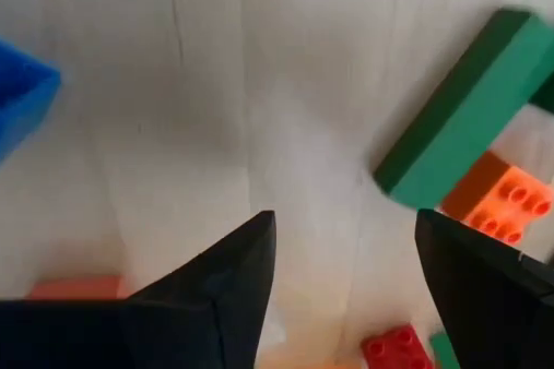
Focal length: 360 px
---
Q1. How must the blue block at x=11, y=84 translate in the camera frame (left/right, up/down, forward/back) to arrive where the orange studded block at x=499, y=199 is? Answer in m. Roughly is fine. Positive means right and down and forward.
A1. 0.14, 0.03, 0.05

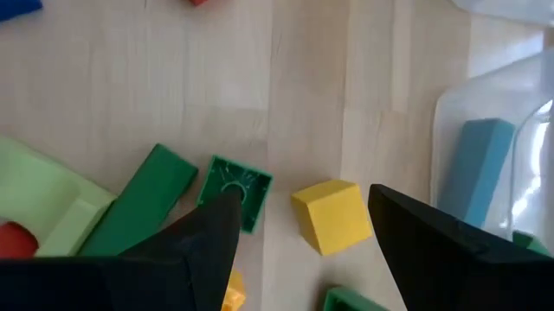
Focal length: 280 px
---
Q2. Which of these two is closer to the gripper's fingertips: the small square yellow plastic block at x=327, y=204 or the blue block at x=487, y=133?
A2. small square yellow plastic block

